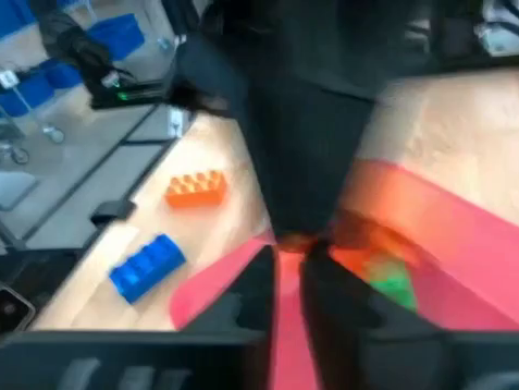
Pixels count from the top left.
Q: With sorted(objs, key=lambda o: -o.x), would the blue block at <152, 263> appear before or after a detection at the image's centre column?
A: after
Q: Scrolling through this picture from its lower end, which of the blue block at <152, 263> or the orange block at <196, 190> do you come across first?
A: the blue block
